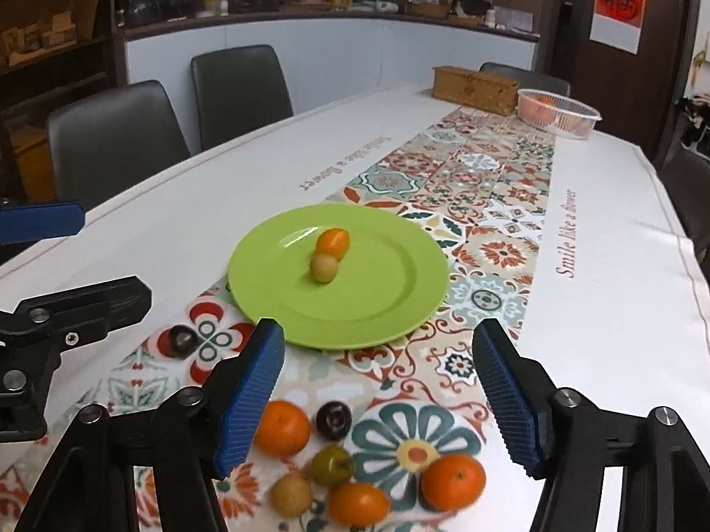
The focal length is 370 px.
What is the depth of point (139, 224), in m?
0.422
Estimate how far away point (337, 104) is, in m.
0.938
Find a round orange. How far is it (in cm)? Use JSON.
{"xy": [454, 482], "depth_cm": 17.6}
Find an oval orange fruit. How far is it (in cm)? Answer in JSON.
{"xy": [355, 503], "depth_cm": 16.7}
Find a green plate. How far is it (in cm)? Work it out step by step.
Pixel: (391, 281)
Edges: (229, 276), (448, 276)
Size in pixels = 448 - 229 = 219 px
Physical size ~ 21.5 cm
Depth = focal length * physical size / size in pixels = 370 * 21.5 / 219 = 36.3 cm
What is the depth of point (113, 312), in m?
0.097
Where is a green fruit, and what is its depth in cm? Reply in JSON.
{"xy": [331, 469], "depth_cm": 18.7}
